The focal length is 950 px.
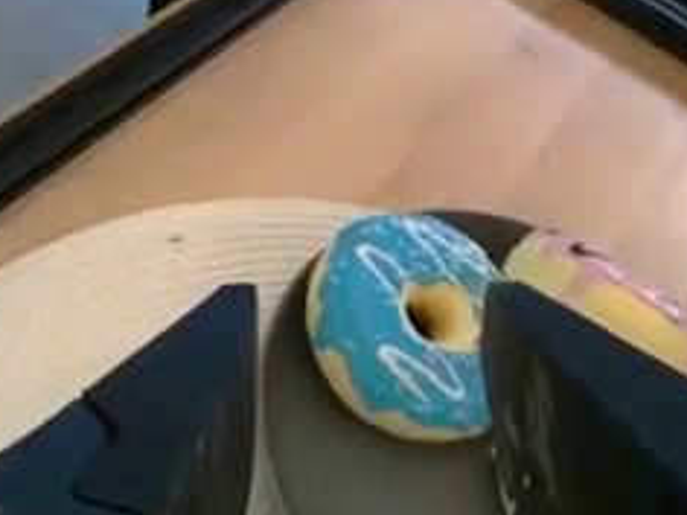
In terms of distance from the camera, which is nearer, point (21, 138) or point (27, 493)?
point (27, 493)

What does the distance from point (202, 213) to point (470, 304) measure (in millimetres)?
109

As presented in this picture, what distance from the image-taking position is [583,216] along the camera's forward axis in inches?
17.52

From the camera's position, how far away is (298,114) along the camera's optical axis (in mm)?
425

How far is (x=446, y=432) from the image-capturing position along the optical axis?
12.72 inches

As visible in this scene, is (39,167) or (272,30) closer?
(39,167)

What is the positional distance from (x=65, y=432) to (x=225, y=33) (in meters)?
0.381

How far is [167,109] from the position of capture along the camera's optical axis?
40.0cm

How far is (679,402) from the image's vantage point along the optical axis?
0.079m

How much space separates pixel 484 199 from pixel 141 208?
6.19 inches

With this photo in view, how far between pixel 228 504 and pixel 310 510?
232mm

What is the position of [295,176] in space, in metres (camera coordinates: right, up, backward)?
(-0.021, 0.035, -0.402)

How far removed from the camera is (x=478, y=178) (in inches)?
17.22

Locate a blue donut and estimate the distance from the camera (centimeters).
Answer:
(406, 324), 32.6 centimeters

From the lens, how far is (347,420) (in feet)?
1.086

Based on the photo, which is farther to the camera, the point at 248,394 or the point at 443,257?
the point at 443,257

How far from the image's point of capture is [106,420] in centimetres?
7.0

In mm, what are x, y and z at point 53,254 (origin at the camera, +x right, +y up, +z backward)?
(-105, 1, -338)
